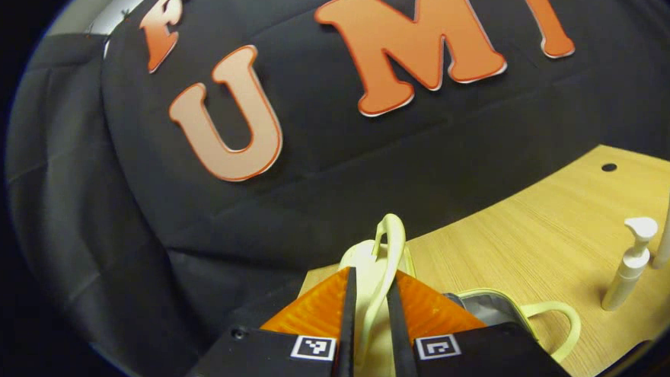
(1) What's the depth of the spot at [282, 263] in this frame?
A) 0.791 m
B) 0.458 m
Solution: A
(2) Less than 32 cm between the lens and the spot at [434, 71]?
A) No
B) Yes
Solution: A
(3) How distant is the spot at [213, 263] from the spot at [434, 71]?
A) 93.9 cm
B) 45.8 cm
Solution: A
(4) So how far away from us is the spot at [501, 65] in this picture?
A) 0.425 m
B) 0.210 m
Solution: A
